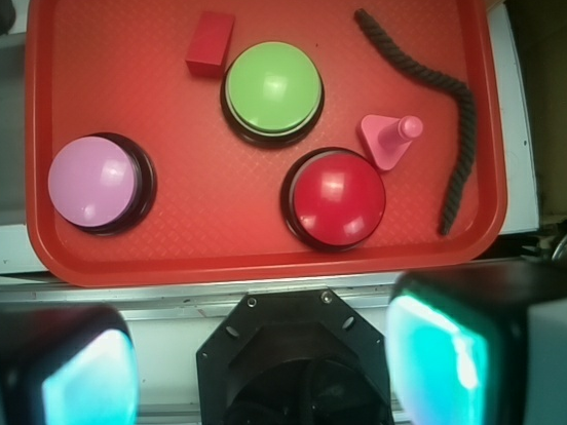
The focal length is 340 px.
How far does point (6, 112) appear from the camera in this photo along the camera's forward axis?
278 millimetres

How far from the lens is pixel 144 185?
0.873ft

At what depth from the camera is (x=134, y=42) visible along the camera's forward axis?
0.932 feet

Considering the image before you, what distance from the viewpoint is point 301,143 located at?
0.952 feet

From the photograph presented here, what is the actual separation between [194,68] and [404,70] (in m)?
0.179

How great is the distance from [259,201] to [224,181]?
35 mm

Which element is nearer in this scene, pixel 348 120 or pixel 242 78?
pixel 242 78

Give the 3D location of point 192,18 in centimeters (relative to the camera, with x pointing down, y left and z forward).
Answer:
(-17.4, 8.1, 29.0)

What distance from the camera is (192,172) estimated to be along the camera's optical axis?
286mm

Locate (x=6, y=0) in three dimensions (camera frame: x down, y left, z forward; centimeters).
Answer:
(-19.4, 25.2, 26.3)

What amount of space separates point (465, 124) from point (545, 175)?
0.095 m

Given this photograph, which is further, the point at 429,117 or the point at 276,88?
the point at 429,117

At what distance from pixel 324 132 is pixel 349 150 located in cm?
3.2

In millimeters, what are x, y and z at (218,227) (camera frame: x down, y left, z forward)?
(13, 55, 287)

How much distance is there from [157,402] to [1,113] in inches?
11.65

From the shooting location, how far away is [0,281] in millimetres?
281

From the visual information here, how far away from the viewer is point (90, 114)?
0.915ft

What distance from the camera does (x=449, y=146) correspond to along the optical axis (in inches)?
11.79

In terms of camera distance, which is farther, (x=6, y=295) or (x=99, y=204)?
(x=6, y=295)

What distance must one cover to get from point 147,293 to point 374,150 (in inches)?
8.81

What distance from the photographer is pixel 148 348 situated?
280 millimetres
